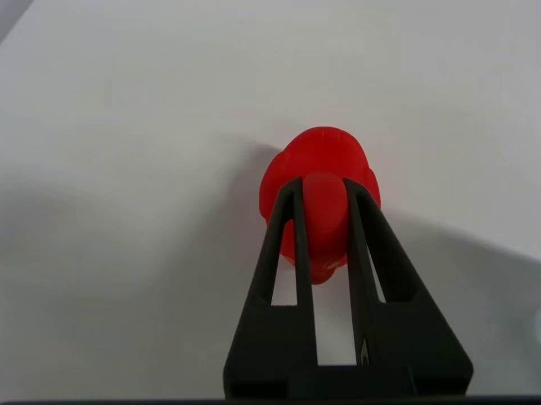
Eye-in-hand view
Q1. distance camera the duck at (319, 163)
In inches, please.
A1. 5.0 in or so.

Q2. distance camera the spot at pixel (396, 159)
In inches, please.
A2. 6.6 in or so.

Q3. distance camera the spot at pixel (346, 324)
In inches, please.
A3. 5.8 in or so.

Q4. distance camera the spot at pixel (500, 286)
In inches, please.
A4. 5.9 in or so.

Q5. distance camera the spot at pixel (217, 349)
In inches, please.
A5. 5.8 in or so.

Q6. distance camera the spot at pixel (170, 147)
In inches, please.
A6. 6.8 in or so.

